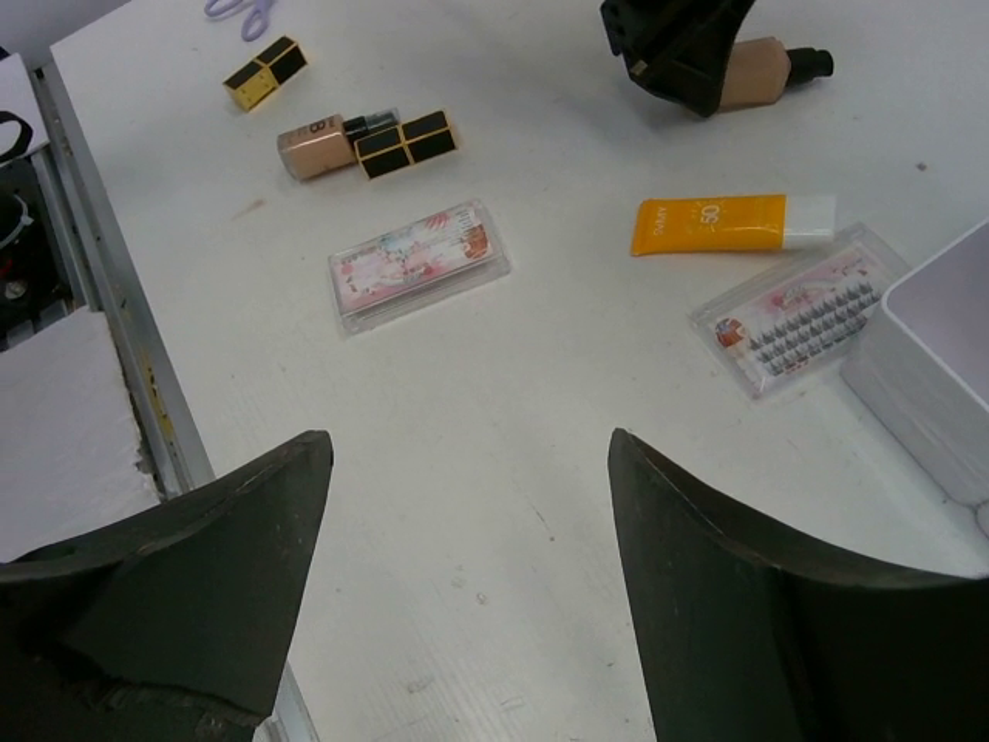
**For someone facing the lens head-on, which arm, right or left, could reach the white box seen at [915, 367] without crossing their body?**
Left.

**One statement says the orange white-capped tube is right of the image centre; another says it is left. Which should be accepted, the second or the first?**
The first.

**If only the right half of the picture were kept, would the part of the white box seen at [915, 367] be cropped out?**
No.

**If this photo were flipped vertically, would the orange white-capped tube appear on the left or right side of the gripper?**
Right.

